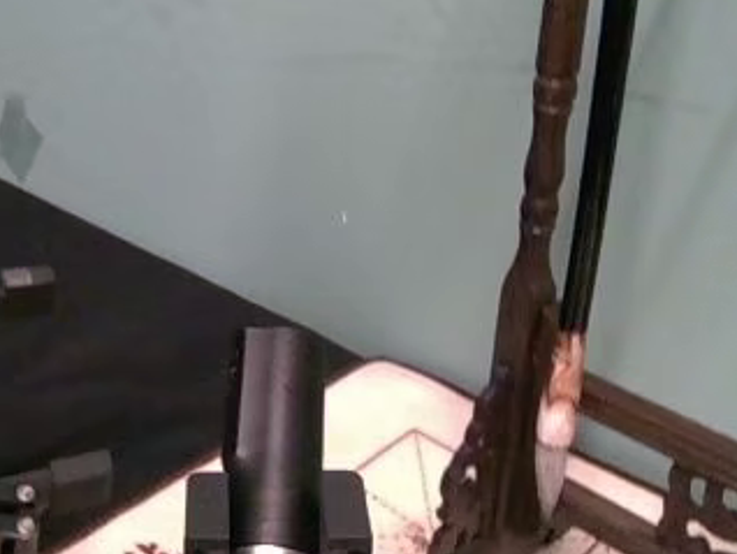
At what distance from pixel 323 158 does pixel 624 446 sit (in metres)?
0.211

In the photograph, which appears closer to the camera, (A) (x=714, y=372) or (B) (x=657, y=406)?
(B) (x=657, y=406)

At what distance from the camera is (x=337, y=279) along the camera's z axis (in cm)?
53.6

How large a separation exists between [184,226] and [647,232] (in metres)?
0.315

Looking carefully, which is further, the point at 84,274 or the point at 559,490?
the point at 84,274

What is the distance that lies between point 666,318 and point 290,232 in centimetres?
22.1

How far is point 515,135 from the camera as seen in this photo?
430 millimetres

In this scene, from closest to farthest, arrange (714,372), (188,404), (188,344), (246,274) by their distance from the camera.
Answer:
(714,372) → (188,404) → (188,344) → (246,274)

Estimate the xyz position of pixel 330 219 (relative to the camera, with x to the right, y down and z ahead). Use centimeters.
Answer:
(-2.3, -3.3, 52.2)

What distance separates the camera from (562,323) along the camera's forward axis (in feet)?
0.984

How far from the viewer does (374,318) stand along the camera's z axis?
0.528 metres

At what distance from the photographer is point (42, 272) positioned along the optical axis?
318mm

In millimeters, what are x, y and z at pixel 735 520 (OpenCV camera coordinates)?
(112, 74, 307)

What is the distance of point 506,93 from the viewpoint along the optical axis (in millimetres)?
426

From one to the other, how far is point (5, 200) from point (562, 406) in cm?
53.4

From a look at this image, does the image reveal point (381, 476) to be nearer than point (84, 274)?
Yes

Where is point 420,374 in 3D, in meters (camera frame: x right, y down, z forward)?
(0.027, 0.053, 0.515)

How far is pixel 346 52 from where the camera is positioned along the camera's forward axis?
47.3 cm

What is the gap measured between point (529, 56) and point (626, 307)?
0.391 ft

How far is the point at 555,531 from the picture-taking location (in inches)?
16.06

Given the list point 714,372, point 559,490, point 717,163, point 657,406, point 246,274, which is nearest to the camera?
point 657,406

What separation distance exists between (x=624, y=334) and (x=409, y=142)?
13.7 centimetres

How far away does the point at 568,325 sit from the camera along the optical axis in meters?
0.297
